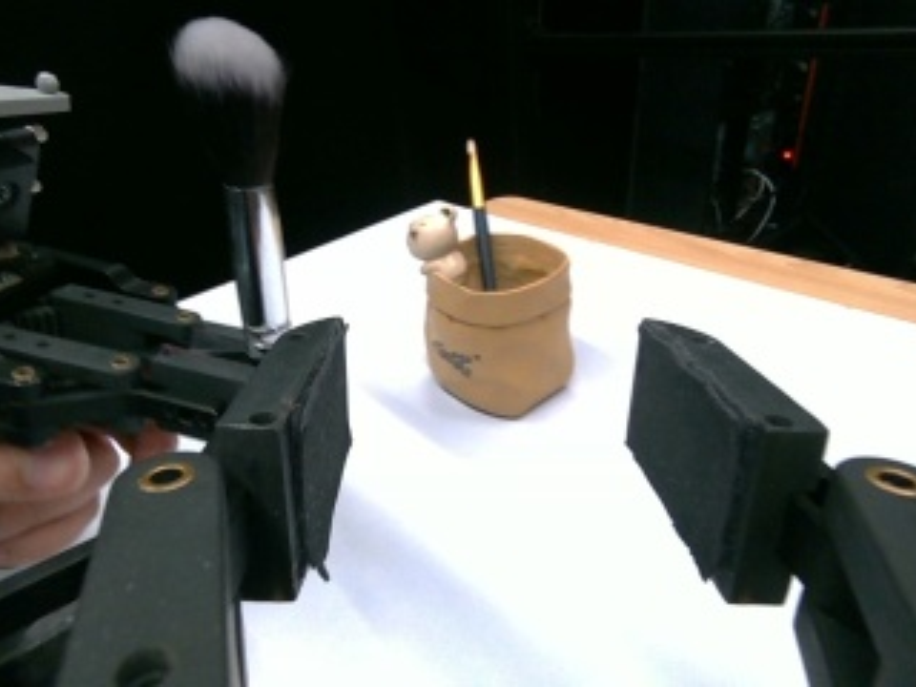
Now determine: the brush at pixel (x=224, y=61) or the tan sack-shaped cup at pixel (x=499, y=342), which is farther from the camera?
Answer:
Of the pair the brush at pixel (x=224, y=61) and the tan sack-shaped cup at pixel (x=499, y=342), the one farther out is the tan sack-shaped cup.
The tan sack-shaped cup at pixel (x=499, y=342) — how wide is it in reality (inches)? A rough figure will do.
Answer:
A grasp on the tan sack-shaped cup at pixel (x=499, y=342) requires a jaw opening of about 3 in.
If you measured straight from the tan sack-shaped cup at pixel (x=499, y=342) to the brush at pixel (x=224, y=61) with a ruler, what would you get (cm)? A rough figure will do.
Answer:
The 3D distance between the tan sack-shaped cup at pixel (x=499, y=342) and the brush at pixel (x=224, y=61) comes to 20 cm.
